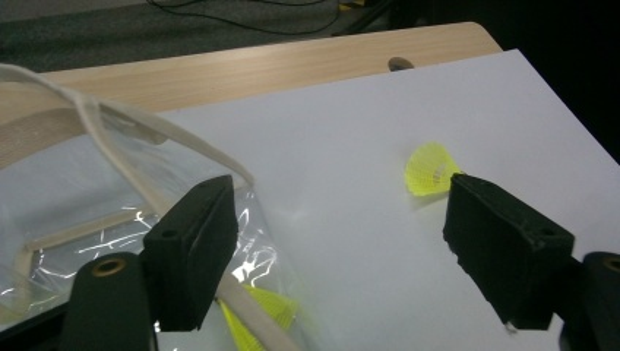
Input: Of the spot at (142, 206) and the spot at (549, 195), which lies nearer to the camera?
Output: The spot at (142, 206).
Input: Of the spot at (531, 253) and the spot at (565, 170), which lies nearer to the camera?
Output: The spot at (531, 253).
Input: Of the spot at (274, 224) and the spot at (214, 158), which lies nearer to the camera?
Output: The spot at (214, 158).
